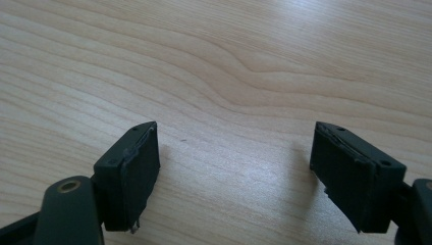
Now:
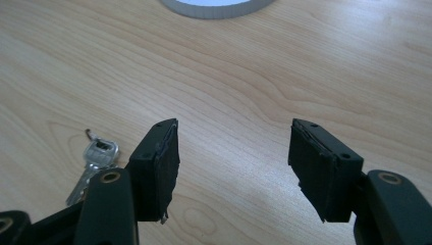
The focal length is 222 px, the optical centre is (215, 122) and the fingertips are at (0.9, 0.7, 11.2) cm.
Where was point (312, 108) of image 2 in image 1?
[288, 80]
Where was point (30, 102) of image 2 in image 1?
out of view
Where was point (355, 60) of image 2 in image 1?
[328, 12]
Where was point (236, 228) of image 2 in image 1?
out of view
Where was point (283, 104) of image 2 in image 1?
[247, 79]
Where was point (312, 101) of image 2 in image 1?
[286, 71]
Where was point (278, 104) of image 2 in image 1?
[240, 80]
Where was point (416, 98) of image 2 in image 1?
[414, 53]
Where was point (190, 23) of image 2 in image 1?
out of view
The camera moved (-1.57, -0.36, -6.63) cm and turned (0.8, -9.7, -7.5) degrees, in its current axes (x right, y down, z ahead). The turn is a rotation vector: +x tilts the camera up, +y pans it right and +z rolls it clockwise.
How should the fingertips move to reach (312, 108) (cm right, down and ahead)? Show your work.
Match in image 1: (288, 80)
Lens distortion: small
With the camera's turn undone = (288, 80) rotated by (-0.8, 9.7, 7.5) degrees = (337, 93)
Shift in x = 337 - 312 = 25 px
Pixels from centre = 337 - 215 = 122 px
Depth = (focal length · move right - pixels from centre · move ahead) / shift = (222 · (-1.57) - 122 · (-6.63)) / 25 = (-348.54 - (-808.86)) / 25 = 460.32 / 25 = 18.4 cm
Right of the camera = (x - centre x) · depth / focal length = (312 - 215) · 18.4 / 222 = 8.0 cm
Down from the camera = (y - centre y) · depth / focal length = (108 - 122) · 18.4 / 222 = -1.2 cm
From the fingertips = (right, down, depth) - fingertips = (8.0, -1.2, 18.4) - (0.9, 0.7, 11.2) = (7.1, -1.9, 7.2) cm
Between the fingers? no
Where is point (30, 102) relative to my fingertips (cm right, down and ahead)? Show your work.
Match in image 1: out of view, so can't triangulate
Depth ≈ 21.1 cm
Right of the camera ≈ -17.8 cm
Down from the camera ≈ -1.9 cm
From the fingertips = (right, down, depth) - fingertips = (-17.8, -1.9, 21.1) - (0.9, 0.7, 11.2) = (-18.7, -2.6, 9.9) cm
Between the fingers? no
